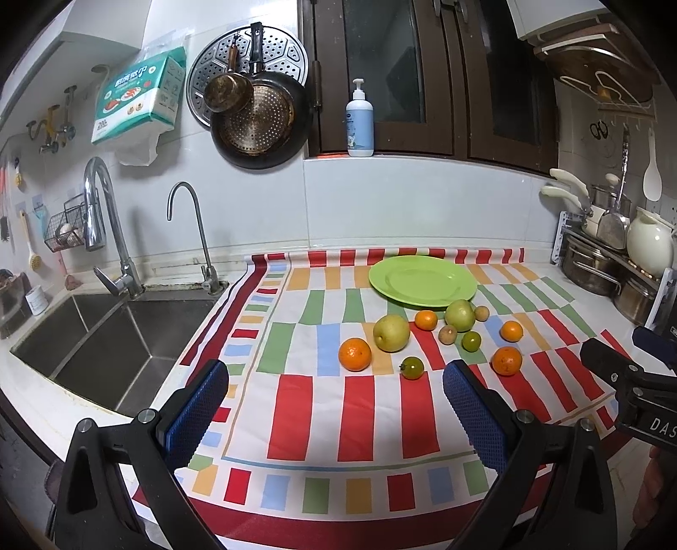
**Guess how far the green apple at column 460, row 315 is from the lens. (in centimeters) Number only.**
34.7

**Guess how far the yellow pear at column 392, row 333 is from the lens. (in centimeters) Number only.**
32.2

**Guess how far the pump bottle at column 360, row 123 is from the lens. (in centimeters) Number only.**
47.3

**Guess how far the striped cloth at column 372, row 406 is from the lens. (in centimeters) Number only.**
26.2

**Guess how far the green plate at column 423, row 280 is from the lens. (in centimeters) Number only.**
50.9

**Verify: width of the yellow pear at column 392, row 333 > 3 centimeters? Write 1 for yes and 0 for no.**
1

